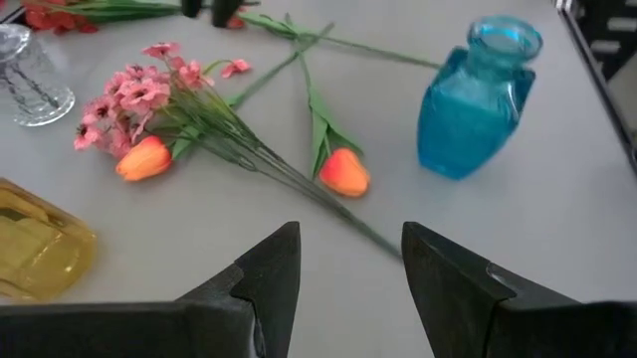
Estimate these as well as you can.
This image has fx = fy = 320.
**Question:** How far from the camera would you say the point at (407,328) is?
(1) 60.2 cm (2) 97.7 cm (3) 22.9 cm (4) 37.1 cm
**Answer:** 3

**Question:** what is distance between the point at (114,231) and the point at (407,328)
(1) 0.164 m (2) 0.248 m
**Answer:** 2

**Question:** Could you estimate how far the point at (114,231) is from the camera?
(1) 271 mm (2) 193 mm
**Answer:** 1

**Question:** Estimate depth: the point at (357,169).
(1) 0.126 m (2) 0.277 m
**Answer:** 2

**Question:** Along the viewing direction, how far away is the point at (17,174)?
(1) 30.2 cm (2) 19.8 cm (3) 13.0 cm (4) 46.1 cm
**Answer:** 1

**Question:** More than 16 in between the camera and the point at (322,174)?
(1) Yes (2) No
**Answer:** 2

